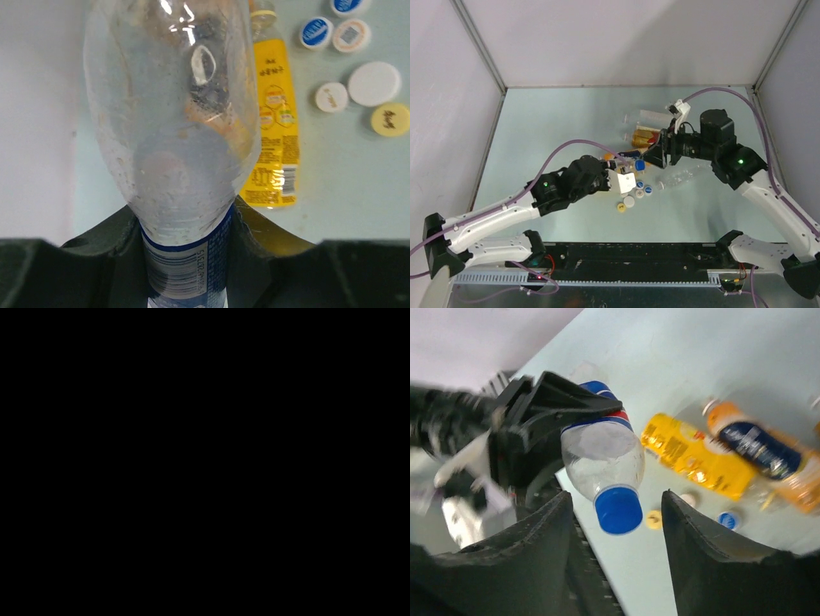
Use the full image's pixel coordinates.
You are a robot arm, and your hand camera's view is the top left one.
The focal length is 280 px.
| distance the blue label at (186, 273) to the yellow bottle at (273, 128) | 0.205 m |
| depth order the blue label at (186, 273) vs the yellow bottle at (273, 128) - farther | the yellow bottle |
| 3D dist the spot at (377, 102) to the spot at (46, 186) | 0.679 m |
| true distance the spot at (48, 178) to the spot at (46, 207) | 0.079 m |
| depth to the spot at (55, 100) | 0.602 m |
